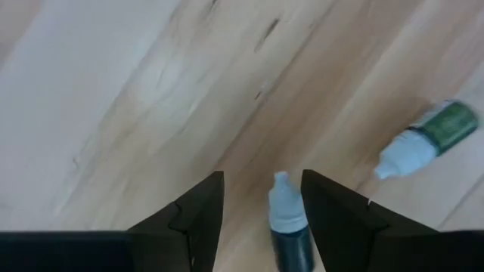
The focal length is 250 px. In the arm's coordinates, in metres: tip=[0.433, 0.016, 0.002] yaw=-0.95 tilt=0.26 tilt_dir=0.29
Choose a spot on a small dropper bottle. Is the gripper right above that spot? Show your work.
Small dropper bottle: at (287, 226)
Where the gripper would land: (261, 173)
Error right in the picture ≈ 0.009 m
Error up in the picture ≈ -0.021 m
Picture right, in the arm's axes = (cos(yaw), sin(yaw)) = (cos(-0.95), sin(-0.95)) = (0.582, -0.813)
Picture up, in the arm's axes = (-sin(yaw), cos(yaw)) = (0.813, 0.582)
Move = error right × picture right + error up × picture up = 0.009 × (0.582, -0.813) + (-0.021) × (0.813, 0.582) = (-0.012, -0.020) m
Goal = tip + move = (0.433, 0.016) + (-0.012, -0.020) = (0.421, -0.004) m
Distance to move = √((-0.012)² + (-0.020)²) = 0.023 m
Lined up (within 0.02 m)? 0.023 ≥ 0.02, so no
